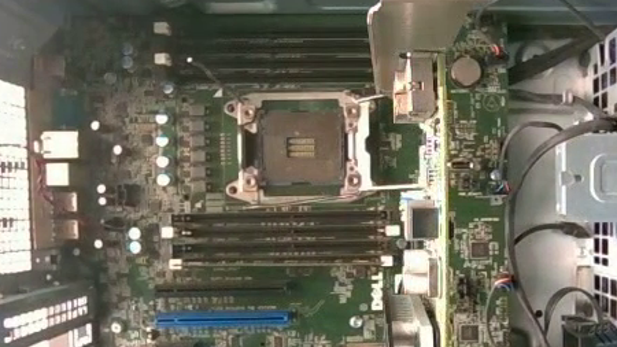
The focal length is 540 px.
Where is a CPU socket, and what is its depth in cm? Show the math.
Location: (300, 139)
Edge pixels: (239, 148), (365, 146)
Apparent size = sqrt((365 - 239)**2 + (148 - 146)**2) = 126 px
Actual size ~ 8.6 cm
Depth = focal length * actual size / apparent size = 540 * 8.6 / 126 = 36.9 cm
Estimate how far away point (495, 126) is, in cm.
37.5
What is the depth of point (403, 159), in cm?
37.4
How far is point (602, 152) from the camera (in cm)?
29.7
